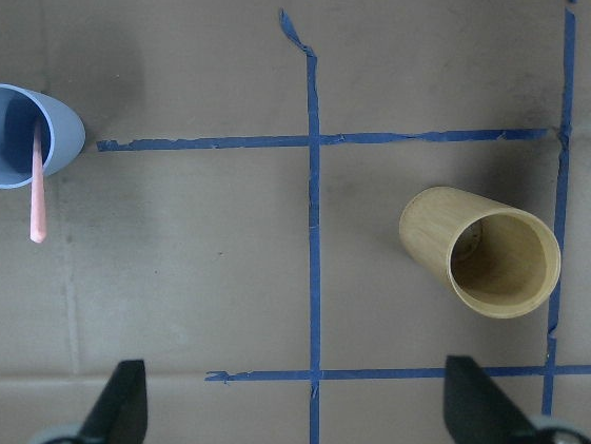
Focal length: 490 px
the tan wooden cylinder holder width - 7.5 cm.
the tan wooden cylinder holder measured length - 14.2 cm.
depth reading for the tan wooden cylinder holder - 46.3 cm.
